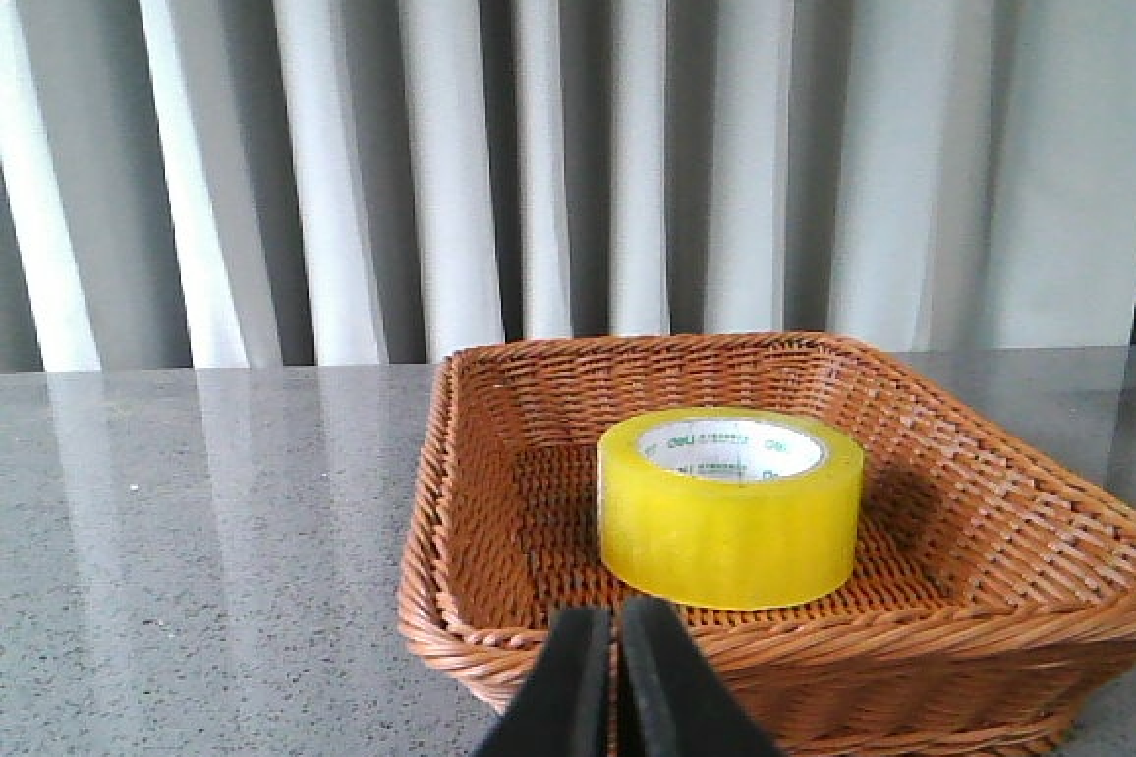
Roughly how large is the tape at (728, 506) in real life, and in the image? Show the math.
Real size ≈ 10.3 cm
Opposite edges: (600, 508), (857, 508)
Size in the image = 857 − 600 = 257 px
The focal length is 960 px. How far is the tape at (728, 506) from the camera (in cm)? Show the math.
Depth = focal length × real size ÷ size in the image = 960 × 10.3 ÷ 257 = 38.5 cm
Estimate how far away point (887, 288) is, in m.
0.771
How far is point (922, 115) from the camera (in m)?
0.717
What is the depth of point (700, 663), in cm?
9.5
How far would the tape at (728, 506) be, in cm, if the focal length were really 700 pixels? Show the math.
Depth = focal length × real size ÷ size in the image = 700 × 10.3 ÷ 257 = 28.1 cm
